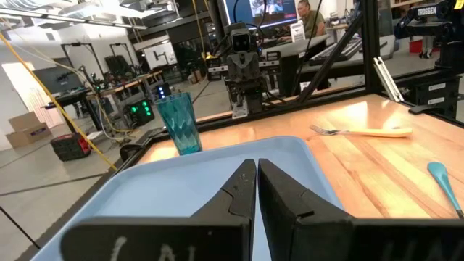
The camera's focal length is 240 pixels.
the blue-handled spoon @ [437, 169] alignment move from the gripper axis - right 29.0 cm, down 11.3 cm
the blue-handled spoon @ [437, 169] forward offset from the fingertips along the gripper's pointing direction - 20.9 cm
